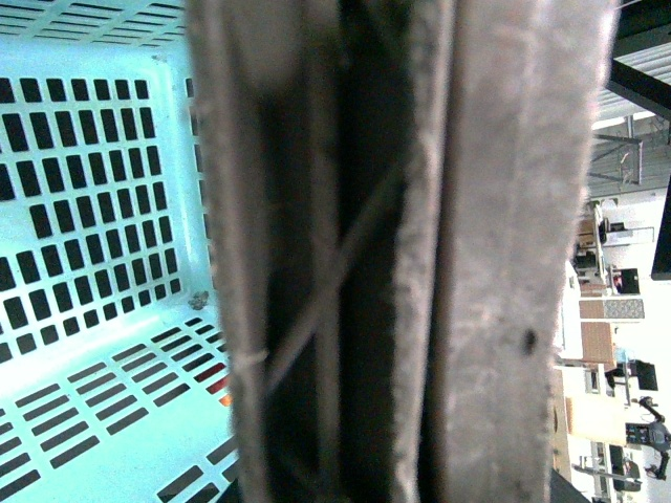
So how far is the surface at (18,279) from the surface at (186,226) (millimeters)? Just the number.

40

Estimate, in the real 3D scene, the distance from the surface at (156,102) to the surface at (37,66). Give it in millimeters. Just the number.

24

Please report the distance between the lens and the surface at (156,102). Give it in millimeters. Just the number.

100

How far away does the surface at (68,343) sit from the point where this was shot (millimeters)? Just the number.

99

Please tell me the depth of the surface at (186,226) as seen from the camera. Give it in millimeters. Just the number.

116

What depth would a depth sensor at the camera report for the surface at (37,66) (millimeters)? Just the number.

83

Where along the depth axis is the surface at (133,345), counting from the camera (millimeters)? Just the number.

110

